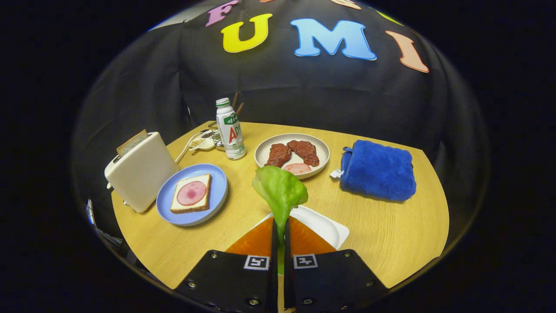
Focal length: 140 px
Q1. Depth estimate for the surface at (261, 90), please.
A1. around 60.6 cm

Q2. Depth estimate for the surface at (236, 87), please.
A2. around 64.5 cm

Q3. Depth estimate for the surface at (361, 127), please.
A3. around 52.7 cm

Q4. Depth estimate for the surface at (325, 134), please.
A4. around 52.9 cm

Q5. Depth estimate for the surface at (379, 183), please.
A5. around 25.1 cm

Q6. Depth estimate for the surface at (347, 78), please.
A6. around 42.0 cm

